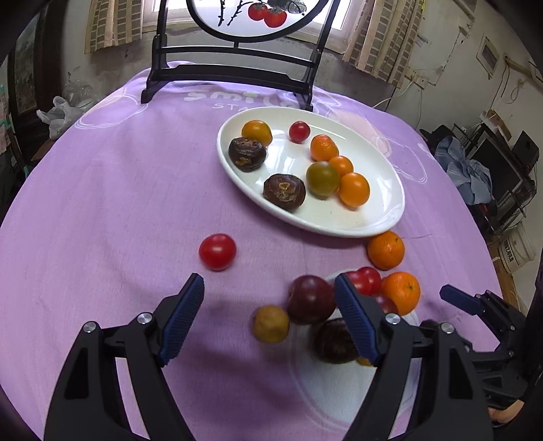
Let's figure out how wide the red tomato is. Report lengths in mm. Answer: About 30 millimeters
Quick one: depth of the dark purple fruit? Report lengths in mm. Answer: About 138 millimeters
